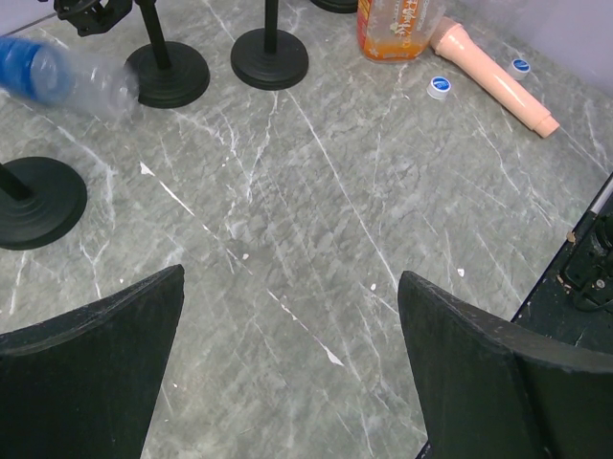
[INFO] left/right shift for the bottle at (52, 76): left by 27.2 cm
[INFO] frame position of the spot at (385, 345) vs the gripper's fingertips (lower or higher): lower
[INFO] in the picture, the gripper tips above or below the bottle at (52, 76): below
